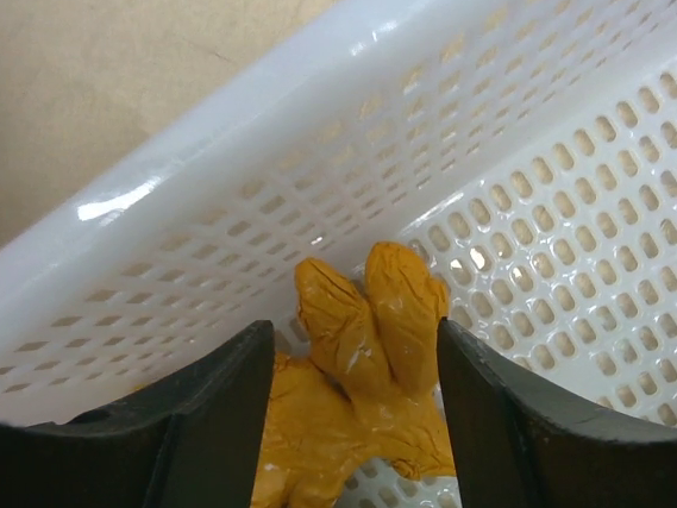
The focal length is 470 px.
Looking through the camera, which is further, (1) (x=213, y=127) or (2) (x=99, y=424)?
(1) (x=213, y=127)

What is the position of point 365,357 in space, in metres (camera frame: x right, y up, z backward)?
(0.009, -0.035, -0.157)

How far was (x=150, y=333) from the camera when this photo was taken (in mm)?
145

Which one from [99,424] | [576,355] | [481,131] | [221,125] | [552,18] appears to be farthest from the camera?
[576,355]

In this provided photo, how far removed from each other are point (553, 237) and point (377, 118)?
0.109 meters

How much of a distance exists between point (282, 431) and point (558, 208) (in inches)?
5.24

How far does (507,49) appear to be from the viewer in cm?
11.1

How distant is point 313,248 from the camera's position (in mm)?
161

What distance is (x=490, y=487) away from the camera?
8.7cm

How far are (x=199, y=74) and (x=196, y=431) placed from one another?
154 mm

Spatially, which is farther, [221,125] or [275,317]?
[275,317]

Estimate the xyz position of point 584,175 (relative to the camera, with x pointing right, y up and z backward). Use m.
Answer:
(0.095, 0.030, -0.177)

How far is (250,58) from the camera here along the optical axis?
189 mm

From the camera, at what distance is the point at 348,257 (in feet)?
0.594

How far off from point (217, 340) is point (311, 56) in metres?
0.134

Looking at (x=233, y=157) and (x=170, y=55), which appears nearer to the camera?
(x=233, y=157)

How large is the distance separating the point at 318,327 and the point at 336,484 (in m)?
0.056

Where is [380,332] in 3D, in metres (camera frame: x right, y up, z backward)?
(0.014, -0.027, -0.160)

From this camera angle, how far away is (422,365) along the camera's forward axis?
0.157m

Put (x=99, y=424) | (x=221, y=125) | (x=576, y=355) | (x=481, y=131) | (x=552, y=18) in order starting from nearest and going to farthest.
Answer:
(x=99, y=424), (x=221, y=125), (x=552, y=18), (x=481, y=131), (x=576, y=355)

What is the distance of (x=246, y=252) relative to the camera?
13.2cm

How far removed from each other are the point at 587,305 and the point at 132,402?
166mm

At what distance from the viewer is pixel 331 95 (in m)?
0.089
